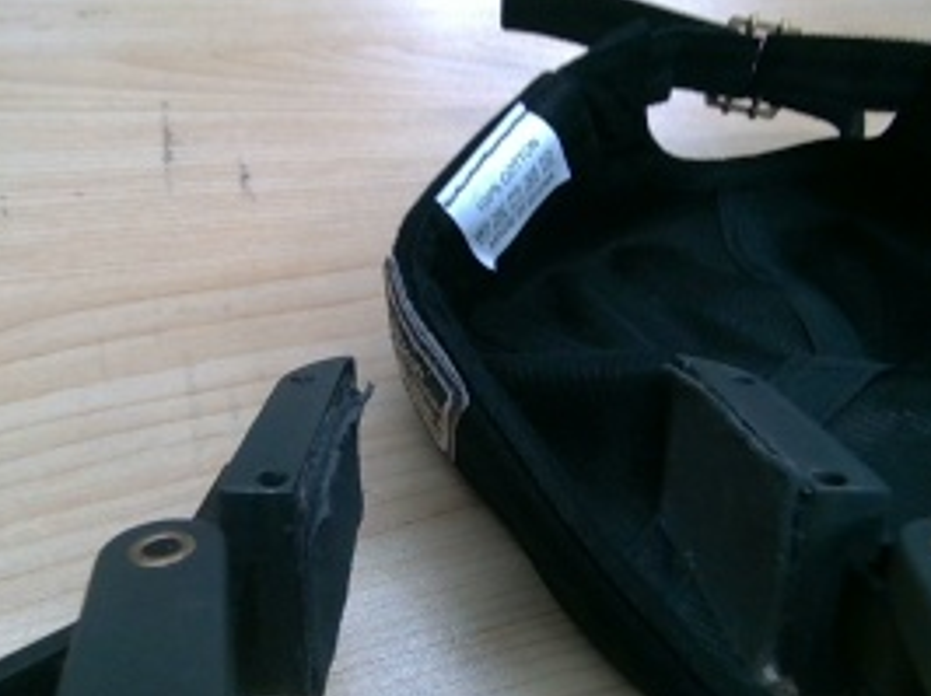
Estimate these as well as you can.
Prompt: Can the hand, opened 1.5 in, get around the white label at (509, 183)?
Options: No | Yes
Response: Yes

